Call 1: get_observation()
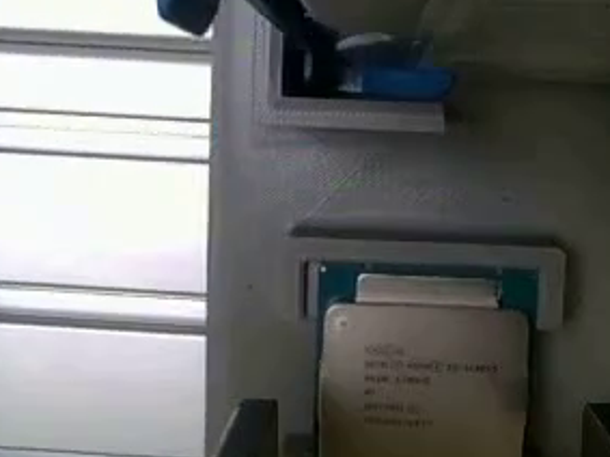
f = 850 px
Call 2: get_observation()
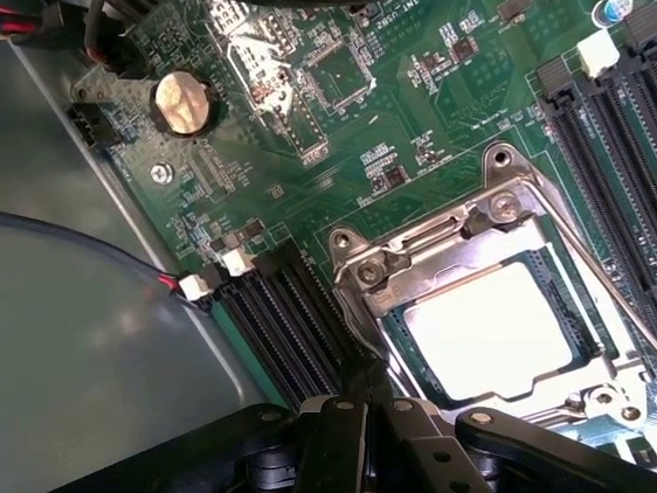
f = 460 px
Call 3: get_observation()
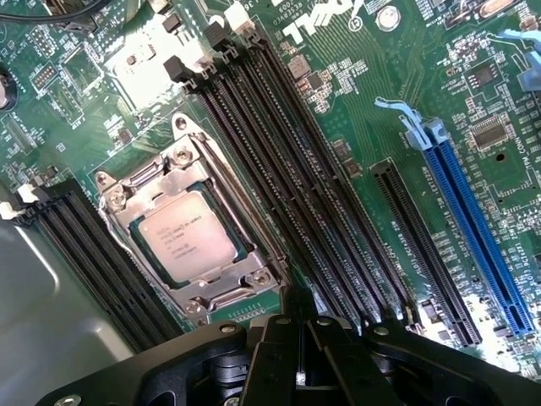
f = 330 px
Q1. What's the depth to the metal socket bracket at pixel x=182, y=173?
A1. 15.4 centimetres

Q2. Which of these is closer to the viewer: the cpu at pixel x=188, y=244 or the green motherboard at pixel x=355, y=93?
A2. The green motherboard

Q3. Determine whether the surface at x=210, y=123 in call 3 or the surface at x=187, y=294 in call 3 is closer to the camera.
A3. The surface at x=210, y=123 in call 3

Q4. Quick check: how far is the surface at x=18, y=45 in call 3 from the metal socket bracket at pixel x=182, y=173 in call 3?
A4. 10.4 centimetres

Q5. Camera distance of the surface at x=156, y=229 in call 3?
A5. 16.7 centimetres

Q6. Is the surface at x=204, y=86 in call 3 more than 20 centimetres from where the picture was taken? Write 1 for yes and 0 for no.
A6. 0

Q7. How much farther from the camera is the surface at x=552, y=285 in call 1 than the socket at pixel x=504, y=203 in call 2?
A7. 3.1 centimetres

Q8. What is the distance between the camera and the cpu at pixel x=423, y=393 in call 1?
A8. 16.9 centimetres

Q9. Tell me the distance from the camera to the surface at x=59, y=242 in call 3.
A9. 19.1 centimetres

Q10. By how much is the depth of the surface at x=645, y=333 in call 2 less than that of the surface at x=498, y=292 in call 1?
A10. 2.9 centimetres

